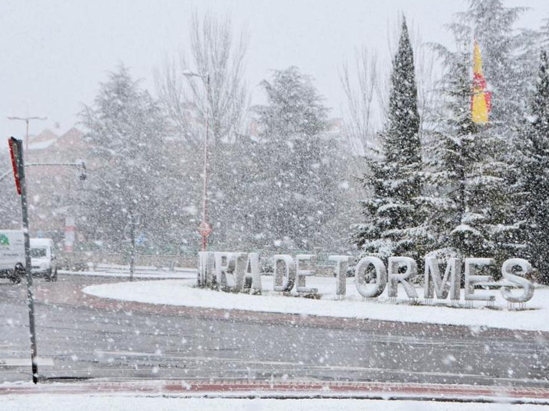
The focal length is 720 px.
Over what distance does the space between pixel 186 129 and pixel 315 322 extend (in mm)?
35404

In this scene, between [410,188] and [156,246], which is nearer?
[410,188]

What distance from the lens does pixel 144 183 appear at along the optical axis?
51.6 metres

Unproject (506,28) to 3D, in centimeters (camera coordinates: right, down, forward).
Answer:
(1215, -930, 3706)

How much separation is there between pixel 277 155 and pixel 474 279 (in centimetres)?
2808

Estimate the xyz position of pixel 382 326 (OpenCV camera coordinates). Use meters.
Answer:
(2.35, 2.64, 15.62)

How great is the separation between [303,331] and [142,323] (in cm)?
349

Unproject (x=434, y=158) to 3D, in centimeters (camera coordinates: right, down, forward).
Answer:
(567, -166, 2529)

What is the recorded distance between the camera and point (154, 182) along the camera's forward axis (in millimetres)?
51997

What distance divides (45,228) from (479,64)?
1940 inches

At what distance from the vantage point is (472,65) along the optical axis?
27016mm

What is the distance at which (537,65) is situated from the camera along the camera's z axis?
37.3m

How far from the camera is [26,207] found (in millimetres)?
8184

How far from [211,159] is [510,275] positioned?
3107cm

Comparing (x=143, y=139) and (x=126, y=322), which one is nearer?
(x=126, y=322)

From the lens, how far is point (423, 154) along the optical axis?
29.9m

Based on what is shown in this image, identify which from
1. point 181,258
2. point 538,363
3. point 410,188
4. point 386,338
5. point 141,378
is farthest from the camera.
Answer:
point 181,258

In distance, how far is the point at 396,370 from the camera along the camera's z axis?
9.83 meters

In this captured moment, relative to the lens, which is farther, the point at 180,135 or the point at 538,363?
the point at 180,135

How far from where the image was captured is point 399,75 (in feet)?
99.6

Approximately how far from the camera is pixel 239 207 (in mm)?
48010

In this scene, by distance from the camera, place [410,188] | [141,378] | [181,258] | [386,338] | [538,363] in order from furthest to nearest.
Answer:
[181,258]
[410,188]
[386,338]
[538,363]
[141,378]

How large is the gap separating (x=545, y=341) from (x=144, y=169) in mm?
40848
